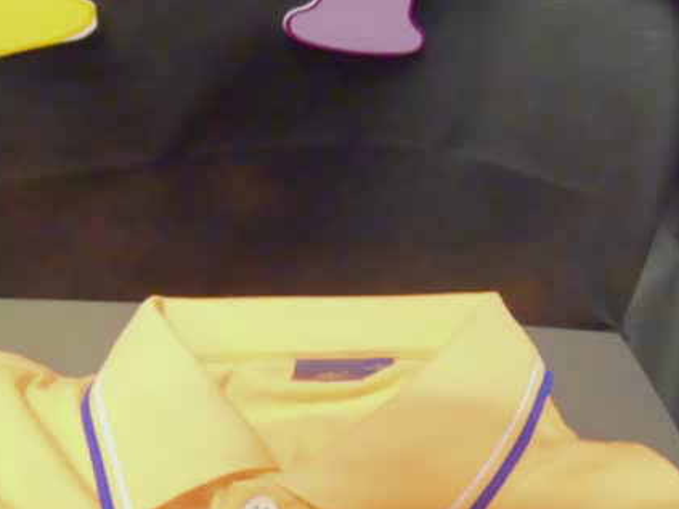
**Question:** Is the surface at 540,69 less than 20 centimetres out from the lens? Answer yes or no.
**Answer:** no

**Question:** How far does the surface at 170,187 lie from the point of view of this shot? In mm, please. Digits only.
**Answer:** 546

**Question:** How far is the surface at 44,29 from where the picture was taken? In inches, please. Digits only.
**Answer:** 16.2

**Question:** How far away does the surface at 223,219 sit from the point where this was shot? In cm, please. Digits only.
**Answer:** 57.7

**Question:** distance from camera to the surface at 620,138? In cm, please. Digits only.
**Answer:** 49.4

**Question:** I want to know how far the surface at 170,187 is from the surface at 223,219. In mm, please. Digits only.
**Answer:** 74

